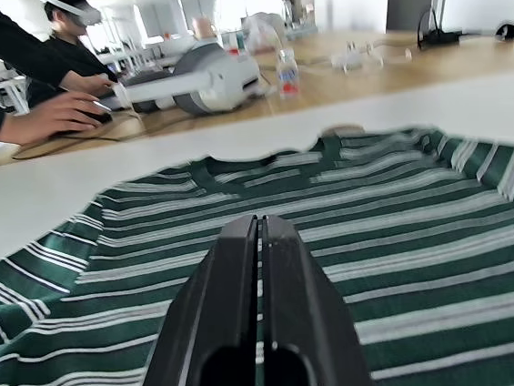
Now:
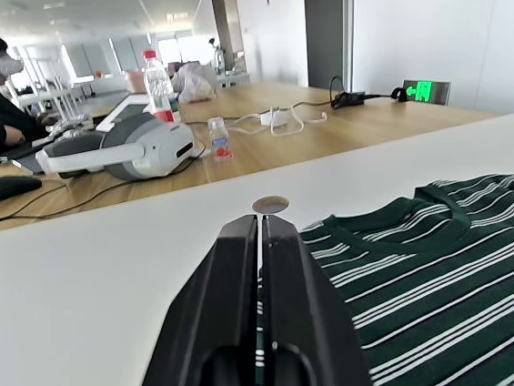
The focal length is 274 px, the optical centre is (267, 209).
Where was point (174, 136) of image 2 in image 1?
[241, 66]
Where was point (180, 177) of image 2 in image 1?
[244, 112]
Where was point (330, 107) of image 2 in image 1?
[416, 48]
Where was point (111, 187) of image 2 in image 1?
[178, 121]
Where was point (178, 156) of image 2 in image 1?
[244, 90]
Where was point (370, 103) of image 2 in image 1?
[467, 43]
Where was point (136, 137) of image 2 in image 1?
[204, 66]
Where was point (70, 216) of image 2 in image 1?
[142, 140]
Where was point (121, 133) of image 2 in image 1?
[189, 61]
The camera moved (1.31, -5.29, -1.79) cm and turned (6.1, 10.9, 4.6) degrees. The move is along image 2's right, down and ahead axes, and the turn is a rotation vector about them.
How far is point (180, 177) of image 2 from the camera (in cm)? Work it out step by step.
Match in image 1: (244, 112)
Lens distortion: small
With the camera's turn undone = (244, 112) rotated by (-6.1, -10.9, -4.6) degrees = (185, 145)
Disparity in y = 145 − 177 = -32 px
Pixels from centre = 145 − 209 = -64 px
Depth = (focal length × move down − pixels from centre × move ahead) ÷ disparity = (274 × (-5.29) − (-64) × (-1.79)) ÷ (-32) = (-1449.46 − 114.56) ÷ (-32) = -1564.02 ÷ (-32) = 48.9 cm
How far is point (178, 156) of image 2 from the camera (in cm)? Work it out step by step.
Match in image 1: (244, 90)
Lens distortion: small
With the camera's turn undone = (244, 90) rotated by (-6.1, -10.9, -4.6) degrees = (184, 124)
Disparity in y = 124 − 156 = -32 px
Pixels from centre = 124 − 209 = -85 px
Depth = (focal length × move down − pixels from centre × move ahead) ÷ disparity = (274 × (-5.29) − (-85) × (-1.79)) ÷ (-32) = (-1449.46 − 152.15) ÷ (-32) = -1601.61 ÷ (-32) = 50.1 cm
